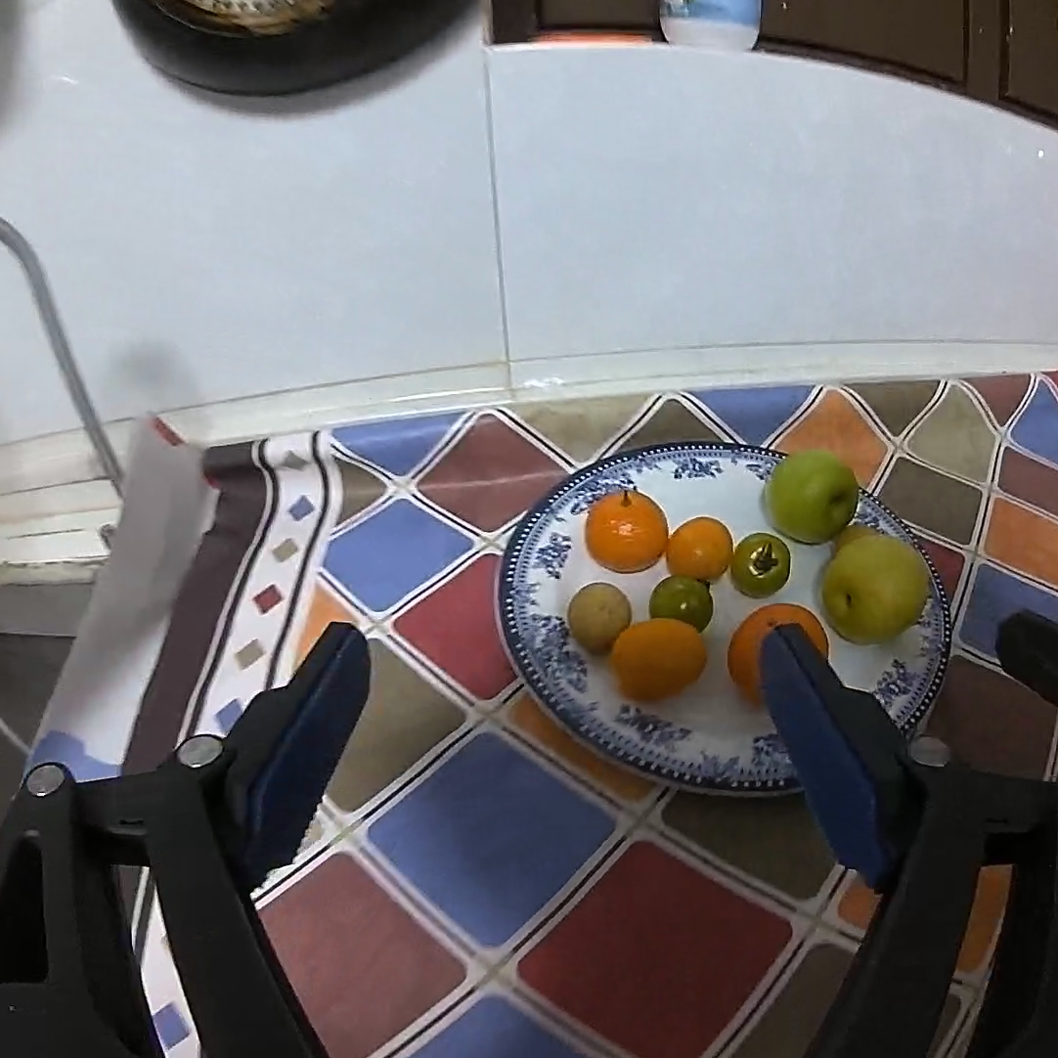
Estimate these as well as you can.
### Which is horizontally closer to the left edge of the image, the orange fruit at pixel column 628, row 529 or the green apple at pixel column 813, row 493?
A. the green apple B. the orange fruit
B

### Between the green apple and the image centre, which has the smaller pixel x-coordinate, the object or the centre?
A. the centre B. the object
A

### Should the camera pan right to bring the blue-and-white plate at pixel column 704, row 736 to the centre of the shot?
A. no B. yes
B

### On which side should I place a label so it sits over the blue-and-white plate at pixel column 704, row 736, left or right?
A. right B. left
A

